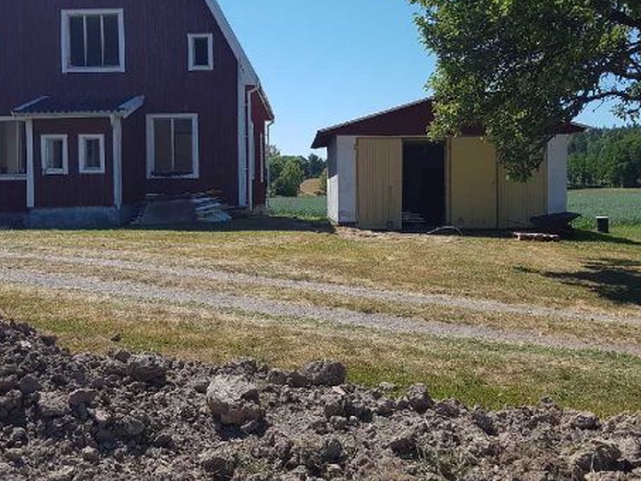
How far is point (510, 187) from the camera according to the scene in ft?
76.8

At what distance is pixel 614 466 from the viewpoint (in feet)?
14.6

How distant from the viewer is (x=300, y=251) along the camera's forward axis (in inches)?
610

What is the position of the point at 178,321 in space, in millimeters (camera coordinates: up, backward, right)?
(-897, -8210, -1569)

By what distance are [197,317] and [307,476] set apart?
14.5ft

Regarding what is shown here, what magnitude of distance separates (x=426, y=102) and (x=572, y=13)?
8831 mm

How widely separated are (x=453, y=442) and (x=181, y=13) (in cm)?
2014

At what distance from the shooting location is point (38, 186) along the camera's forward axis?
21.6 metres

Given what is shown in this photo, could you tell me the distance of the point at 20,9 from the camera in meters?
22.2

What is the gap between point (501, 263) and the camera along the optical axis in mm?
15021

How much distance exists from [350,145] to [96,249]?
10455 mm

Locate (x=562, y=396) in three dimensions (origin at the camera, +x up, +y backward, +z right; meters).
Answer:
(-1.25, -6.19, 1.94)

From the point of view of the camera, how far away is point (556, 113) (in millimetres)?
15105

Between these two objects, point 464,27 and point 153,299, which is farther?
point 464,27

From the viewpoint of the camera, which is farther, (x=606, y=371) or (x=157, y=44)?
(x=157, y=44)

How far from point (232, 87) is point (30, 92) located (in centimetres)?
632

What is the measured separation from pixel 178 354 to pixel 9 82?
18.7m

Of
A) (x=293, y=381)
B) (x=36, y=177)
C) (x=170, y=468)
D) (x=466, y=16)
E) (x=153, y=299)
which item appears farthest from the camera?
(x=36, y=177)

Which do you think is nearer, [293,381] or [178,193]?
[293,381]

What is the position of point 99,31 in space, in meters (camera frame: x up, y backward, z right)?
(6.52, -22.51, -6.90)

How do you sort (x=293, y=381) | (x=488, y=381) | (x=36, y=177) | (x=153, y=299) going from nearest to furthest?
1. (x=293, y=381)
2. (x=488, y=381)
3. (x=153, y=299)
4. (x=36, y=177)

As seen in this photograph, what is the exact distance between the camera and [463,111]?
51.2 feet

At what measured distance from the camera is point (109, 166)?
21.6 metres
